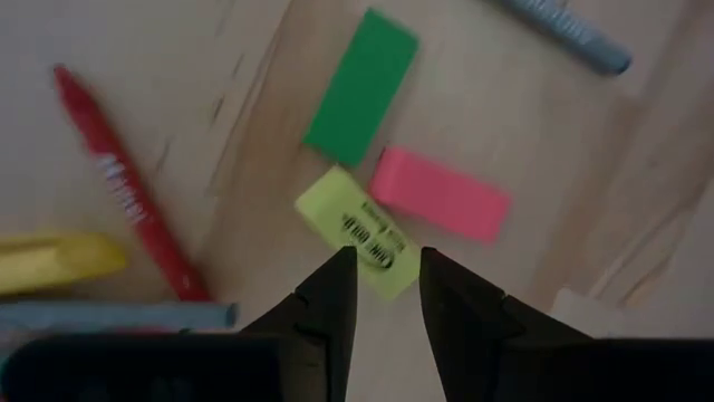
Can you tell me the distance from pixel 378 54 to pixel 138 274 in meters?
0.106

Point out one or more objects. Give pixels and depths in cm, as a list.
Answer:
- red crayon (124, 203): 11.1 cm

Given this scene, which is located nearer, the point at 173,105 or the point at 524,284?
the point at 173,105

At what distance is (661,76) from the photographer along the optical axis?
5.60 inches

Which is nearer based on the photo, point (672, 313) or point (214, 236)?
point (214, 236)

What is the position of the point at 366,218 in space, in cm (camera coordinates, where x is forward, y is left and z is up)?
(12.5, -0.2, -0.5)

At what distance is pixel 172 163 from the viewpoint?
115 millimetres

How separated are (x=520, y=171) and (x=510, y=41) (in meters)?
0.047

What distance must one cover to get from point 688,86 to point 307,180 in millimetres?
158

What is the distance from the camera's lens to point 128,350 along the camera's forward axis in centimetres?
3.4

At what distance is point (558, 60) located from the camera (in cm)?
13.3

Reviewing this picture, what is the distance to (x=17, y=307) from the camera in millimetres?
107

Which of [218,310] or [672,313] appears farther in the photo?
[672,313]

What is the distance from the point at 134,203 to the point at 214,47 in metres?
0.054

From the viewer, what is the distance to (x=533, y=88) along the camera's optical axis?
0.133m

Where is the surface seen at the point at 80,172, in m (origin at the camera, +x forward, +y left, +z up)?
(0.110, 0.086, 0.010)

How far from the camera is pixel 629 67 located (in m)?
0.139

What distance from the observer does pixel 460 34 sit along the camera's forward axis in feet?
0.409
